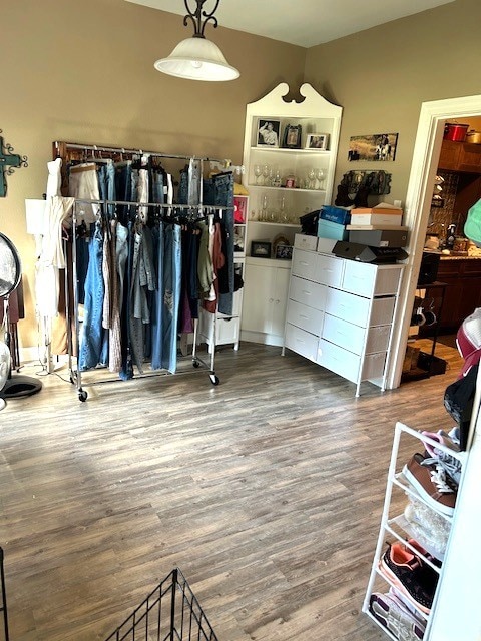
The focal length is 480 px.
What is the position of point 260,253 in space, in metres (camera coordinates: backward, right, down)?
(-4.79, 0.20, -0.67)

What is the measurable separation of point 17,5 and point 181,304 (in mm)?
2420

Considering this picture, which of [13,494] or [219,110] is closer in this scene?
[13,494]

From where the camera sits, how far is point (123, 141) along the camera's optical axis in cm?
401

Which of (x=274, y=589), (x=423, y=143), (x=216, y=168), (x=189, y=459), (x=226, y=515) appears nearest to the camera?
(x=274, y=589)

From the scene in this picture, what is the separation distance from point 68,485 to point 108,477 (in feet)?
0.68

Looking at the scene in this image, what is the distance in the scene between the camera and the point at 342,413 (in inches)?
141

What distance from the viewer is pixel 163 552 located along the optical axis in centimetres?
212

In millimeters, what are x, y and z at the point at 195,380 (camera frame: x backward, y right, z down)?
(-3967, -370, 495)

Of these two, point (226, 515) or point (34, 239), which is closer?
point (226, 515)

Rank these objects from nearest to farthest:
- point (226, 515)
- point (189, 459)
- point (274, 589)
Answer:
point (274, 589) < point (226, 515) < point (189, 459)

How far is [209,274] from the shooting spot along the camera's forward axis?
11.8ft

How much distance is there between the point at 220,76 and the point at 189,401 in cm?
219

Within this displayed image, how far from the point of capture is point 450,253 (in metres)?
5.68

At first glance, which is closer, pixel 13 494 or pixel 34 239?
pixel 13 494

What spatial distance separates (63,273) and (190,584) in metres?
2.65

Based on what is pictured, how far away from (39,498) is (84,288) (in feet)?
4.93

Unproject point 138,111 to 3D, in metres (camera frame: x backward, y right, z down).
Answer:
(-4.02, -0.85, -1.75)

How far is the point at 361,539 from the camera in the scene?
2.28 meters

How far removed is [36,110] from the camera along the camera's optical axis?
3623 mm

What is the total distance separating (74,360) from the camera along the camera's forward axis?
13.5ft

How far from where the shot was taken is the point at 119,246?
3303 millimetres

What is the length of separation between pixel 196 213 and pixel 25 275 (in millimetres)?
1483
